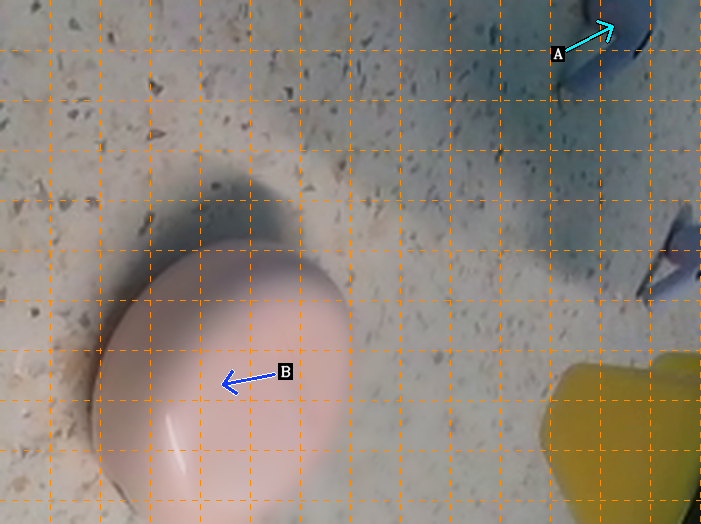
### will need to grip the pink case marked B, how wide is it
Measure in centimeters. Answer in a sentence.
A gripper closing on the pink case marked B needs an opening of about 4.7 centimeters.

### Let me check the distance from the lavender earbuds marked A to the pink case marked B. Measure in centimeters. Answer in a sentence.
The distance from the lavender earbuds marked A to the pink case marked B is 14.2 centimeters.

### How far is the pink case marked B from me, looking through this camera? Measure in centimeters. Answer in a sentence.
The estimated depth of the pink case marked B from the camera is 16.7 centimeters.

